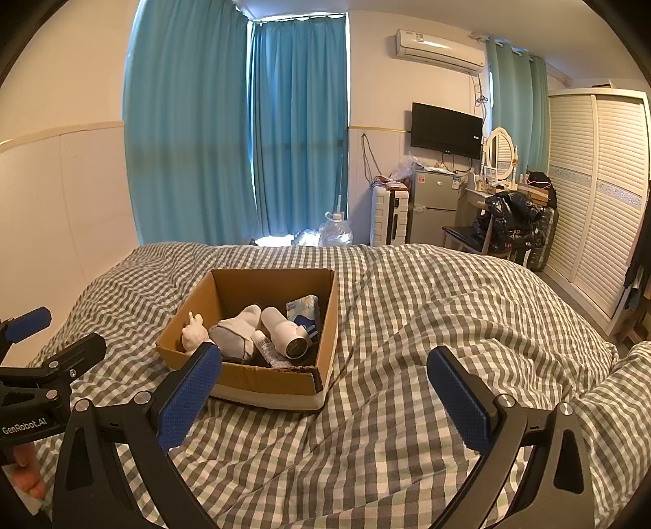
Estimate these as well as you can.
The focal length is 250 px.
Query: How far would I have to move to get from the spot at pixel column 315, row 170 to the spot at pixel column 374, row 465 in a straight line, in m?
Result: 2.393
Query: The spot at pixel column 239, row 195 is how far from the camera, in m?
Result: 2.012
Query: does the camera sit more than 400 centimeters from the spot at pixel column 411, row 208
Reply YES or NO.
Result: NO
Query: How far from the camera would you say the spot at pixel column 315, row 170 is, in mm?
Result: 2261
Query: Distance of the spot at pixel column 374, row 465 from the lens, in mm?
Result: 161
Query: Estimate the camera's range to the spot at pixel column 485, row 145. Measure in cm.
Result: 180.8
